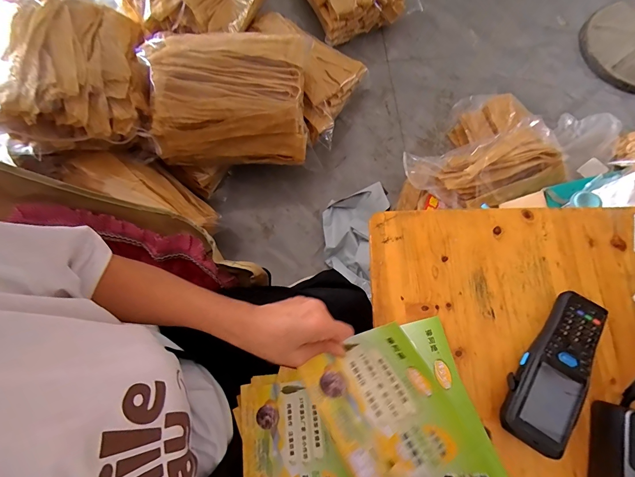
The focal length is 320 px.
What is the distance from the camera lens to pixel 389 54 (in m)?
1.126

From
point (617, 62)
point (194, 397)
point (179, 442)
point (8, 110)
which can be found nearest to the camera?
point (179, 442)

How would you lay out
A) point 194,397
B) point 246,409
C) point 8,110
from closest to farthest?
point 194,397, point 246,409, point 8,110

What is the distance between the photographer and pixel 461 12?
3.863 feet

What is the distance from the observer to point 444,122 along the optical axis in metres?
1.007

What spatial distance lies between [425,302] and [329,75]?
29.64 inches

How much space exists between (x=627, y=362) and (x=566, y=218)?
0.606ft

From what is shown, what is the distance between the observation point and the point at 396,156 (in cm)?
101.8

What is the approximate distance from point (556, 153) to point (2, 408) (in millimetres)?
1068

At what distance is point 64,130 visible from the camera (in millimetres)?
741

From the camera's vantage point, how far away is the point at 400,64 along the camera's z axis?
42.95 inches

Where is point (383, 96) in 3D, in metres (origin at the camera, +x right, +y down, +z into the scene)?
(0.219, -0.470, 1.050)

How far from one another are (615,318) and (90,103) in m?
1.012

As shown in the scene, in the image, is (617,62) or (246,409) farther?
(617,62)

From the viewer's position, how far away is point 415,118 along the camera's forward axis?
1.054 meters

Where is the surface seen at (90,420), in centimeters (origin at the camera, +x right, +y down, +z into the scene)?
(-14.3, 11.5, 20.1)

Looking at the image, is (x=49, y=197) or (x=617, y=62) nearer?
(x=49, y=197)

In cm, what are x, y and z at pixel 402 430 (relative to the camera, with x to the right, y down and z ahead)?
(8.8, 19.9, 33.1)

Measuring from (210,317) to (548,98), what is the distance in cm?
120.4

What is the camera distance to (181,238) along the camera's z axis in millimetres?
522

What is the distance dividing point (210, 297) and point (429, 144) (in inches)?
35.36

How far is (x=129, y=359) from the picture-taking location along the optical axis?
0.247 m
